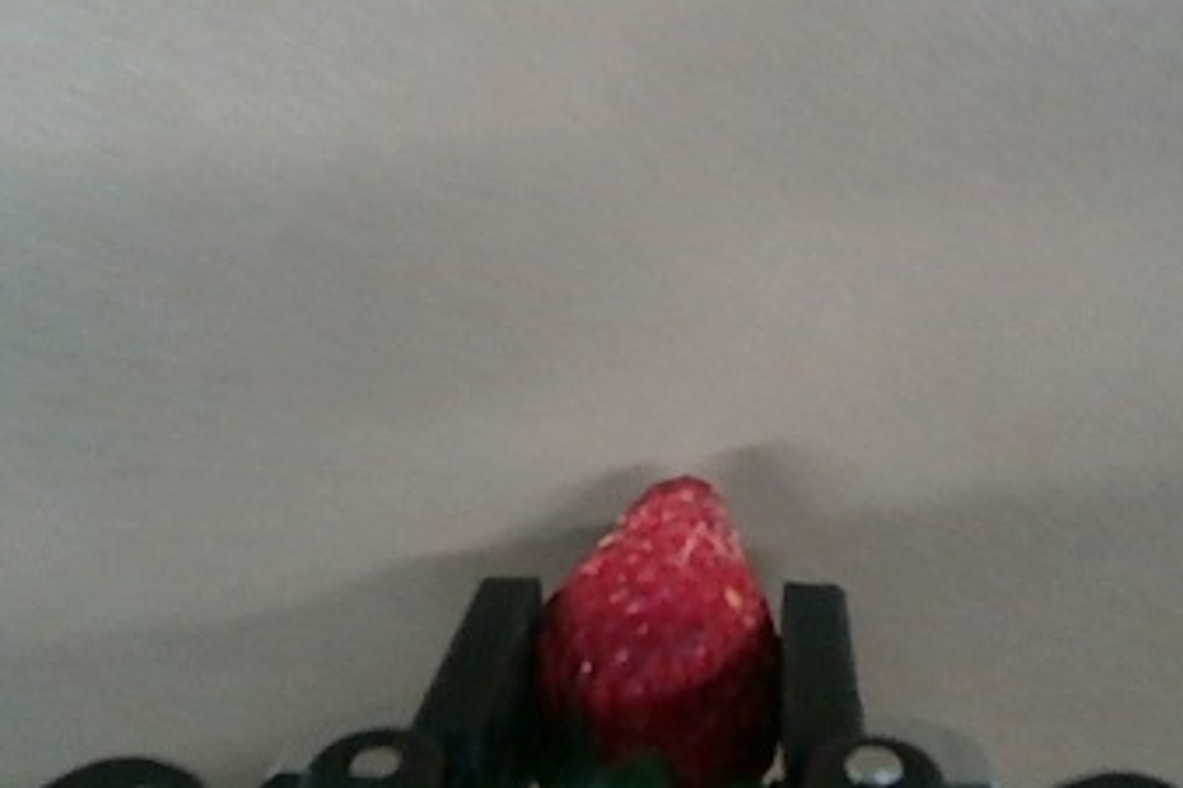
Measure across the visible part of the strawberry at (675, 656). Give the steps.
Actual span: about 2.6 cm
Opposite edges: (540, 656), (778, 656)
Apparent span = 778 - 540 = 238 px
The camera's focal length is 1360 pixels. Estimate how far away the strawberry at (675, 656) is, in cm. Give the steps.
Depth = focal length * actual span / apparent span = 1360 * 2.6 / 238 = 14.9 cm
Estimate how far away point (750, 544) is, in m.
0.173
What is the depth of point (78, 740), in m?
0.171
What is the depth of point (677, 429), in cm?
17.0
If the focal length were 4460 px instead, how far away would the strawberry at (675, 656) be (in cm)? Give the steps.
Depth = focal length * actual span / apparent span = 4460 * 2.6 / 238 = 48.7 cm
